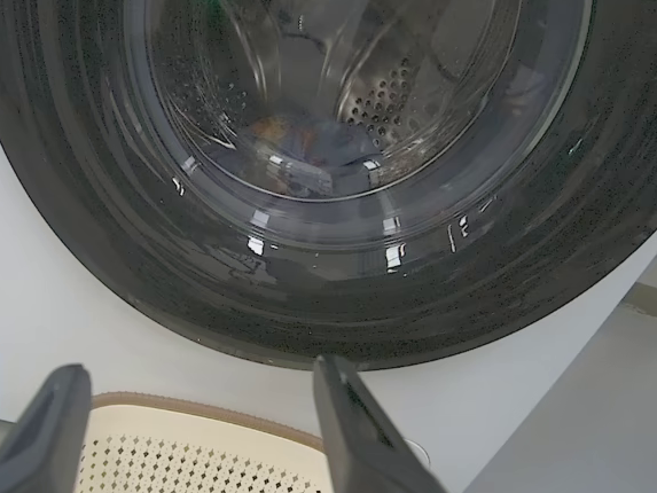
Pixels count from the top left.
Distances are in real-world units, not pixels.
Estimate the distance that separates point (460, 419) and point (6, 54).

about 49.3cm

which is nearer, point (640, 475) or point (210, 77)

point (210, 77)

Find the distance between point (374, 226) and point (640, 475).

about 69.8cm

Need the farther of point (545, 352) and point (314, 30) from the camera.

point (545, 352)

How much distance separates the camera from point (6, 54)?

about 32.4cm

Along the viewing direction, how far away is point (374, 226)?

about 45.4cm

